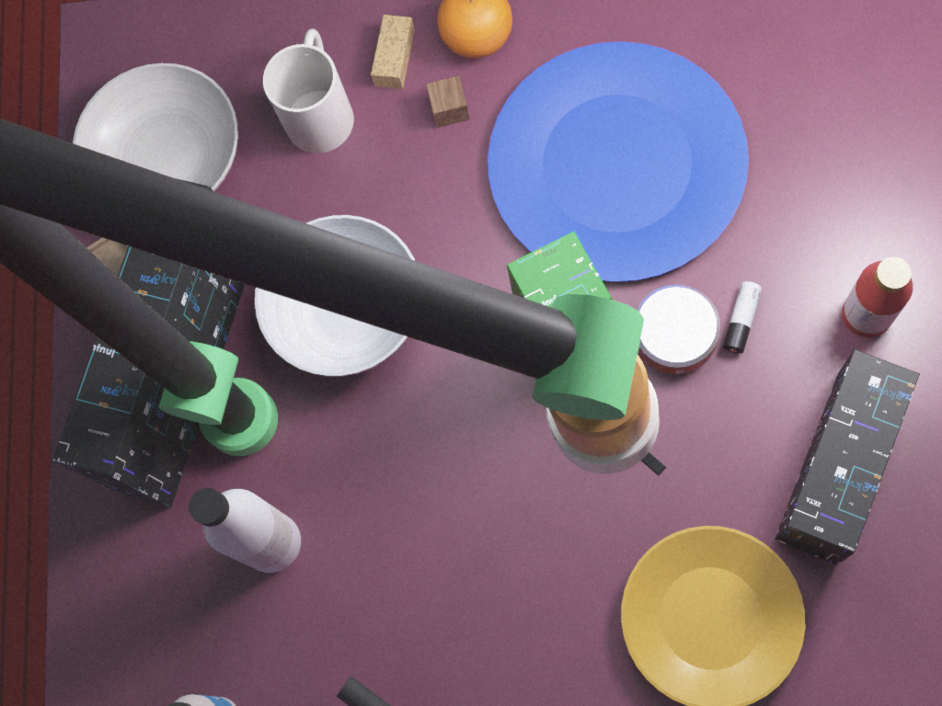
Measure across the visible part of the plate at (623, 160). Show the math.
True span: about 26.7 cm
Endpoints: (501, 111), (737, 206)
Span in the image = sqrt((737 - 501)^2 + (206 - 111)^2) = 254 px
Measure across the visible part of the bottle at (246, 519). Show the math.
True span: about 5.8 cm
Endpoints: (229, 556), (258, 497)
Span in the image = sqrt((258 - 229)^2 + (556 - 497)^2) = 66 px
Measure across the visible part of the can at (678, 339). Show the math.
True span: about 8.8 cm
Endpoints: (678, 285), (678, 373)
Span in the image = 373 - 285 = 88 px
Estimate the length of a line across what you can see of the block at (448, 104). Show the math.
True span: about 4.7 cm
Endpoints: (442, 79), (453, 123)
Span in the image = sqrt((453 - 442)^2 + (123 - 79)^2) = 45 px
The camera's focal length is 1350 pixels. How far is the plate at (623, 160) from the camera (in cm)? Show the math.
Distance from the camera = focal length * true span / span in the image = 1350 * 26.7 / 254 = 141.9 cm
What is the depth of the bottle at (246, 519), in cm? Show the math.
Distance from the camera = focal length * true span / span in the image = 1350 * 5.8 / 66 = 118.6 cm
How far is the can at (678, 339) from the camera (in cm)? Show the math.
Distance from the camera = focal length * true span / span in the image = 1350 * 8.8 / 88 = 135.0 cm
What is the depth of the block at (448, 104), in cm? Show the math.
Distance from the camera = focal length * true span / span in the image = 1350 * 4.7 / 45 = 141.0 cm
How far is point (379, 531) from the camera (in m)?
1.330
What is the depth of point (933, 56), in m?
1.412
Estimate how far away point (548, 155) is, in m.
1.417
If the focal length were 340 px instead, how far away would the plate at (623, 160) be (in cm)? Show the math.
Distance from the camera = focal length * true span / span in the image = 340 * 26.7 / 254 = 35.7 cm
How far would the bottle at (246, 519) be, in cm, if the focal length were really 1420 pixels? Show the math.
Distance from the camera = focal length * true span / span in the image = 1420 * 5.8 / 66 = 124.8 cm
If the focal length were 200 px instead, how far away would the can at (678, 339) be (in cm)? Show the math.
Distance from the camera = focal length * true span / span in the image = 200 * 8.8 / 88 = 20.0 cm
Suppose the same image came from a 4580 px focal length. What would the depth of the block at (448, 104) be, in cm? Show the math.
Distance from the camera = focal length * true span / span in the image = 4580 * 4.7 / 45 = 478.4 cm
